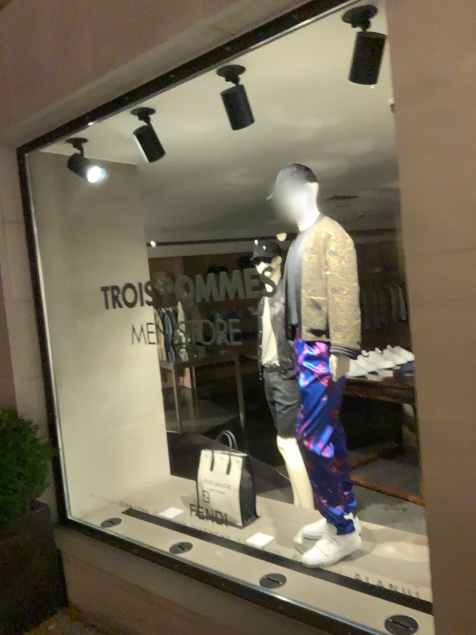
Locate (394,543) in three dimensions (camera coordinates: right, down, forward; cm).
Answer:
(77, 114, 261)

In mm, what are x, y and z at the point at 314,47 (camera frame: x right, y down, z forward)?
(318, -1074, 2168)

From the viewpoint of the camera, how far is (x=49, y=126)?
8.97ft

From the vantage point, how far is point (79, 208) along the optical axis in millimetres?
3477

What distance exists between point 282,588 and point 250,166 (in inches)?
118

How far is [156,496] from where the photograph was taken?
3514mm

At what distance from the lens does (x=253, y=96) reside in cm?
266

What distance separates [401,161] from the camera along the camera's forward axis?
1459 millimetres

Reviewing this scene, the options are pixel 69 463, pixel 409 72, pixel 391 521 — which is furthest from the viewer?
pixel 69 463

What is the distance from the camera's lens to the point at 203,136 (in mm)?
3256

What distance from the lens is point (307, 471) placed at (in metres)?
2.58

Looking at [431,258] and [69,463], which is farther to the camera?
[69,463]

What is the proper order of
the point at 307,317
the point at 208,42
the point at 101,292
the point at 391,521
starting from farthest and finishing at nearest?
the point at 101,292, the point at 391,521, the point at 307,317, the point at 208,42

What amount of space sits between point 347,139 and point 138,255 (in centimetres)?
167

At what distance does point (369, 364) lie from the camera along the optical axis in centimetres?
426

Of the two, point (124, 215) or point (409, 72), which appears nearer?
point (409, 72)

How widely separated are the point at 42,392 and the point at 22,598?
107 cm

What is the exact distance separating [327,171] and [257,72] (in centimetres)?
244

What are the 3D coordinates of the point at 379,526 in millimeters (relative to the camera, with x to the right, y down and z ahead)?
(753, 1137, 2809)

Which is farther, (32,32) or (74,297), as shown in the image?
(74,297)

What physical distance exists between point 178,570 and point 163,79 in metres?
2.24

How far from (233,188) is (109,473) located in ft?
8.89

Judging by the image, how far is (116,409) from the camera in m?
3.61
